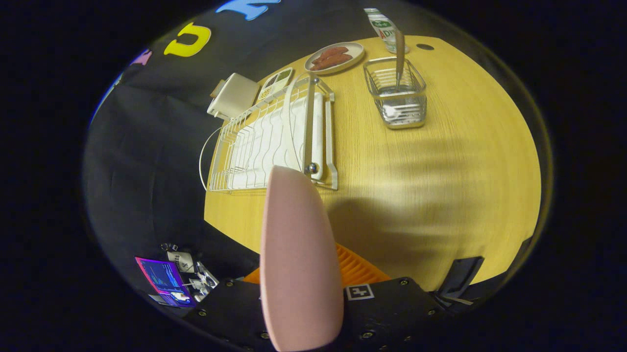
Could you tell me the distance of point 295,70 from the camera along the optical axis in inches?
17.58

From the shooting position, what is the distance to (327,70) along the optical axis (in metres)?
0.309

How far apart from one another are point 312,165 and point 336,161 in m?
0.084

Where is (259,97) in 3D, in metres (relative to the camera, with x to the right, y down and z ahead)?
(-0.227, -0.375, 0.502)

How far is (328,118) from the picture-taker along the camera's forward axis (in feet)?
0.909

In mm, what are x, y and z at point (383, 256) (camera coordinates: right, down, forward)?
(92, 121, 192)

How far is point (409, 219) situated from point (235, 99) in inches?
25.90

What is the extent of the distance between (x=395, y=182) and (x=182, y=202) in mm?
1123

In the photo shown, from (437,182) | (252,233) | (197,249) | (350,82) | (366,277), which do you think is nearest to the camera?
(366,277)

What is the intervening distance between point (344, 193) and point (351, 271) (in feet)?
0.559

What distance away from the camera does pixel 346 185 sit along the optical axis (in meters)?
0.255

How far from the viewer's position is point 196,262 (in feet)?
2.396

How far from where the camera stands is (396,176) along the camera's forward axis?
0.212 meters

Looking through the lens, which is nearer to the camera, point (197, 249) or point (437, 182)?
point (437, 182)

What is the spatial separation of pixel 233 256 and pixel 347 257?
49.39 inches

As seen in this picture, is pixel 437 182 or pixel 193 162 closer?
pixel 437 182

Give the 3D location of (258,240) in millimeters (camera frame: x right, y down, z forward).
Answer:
(-141, 158, 338)

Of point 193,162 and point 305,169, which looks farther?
point 193,162

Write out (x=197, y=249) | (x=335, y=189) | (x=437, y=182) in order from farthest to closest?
1. (x=197, y=249)
2. (x=335, y=189)
3. (x=437, y=182)

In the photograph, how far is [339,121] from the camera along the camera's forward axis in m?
0.289

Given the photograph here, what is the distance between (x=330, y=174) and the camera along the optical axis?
0.271m

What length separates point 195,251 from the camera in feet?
2.519

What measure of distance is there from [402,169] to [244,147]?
0.459 meters
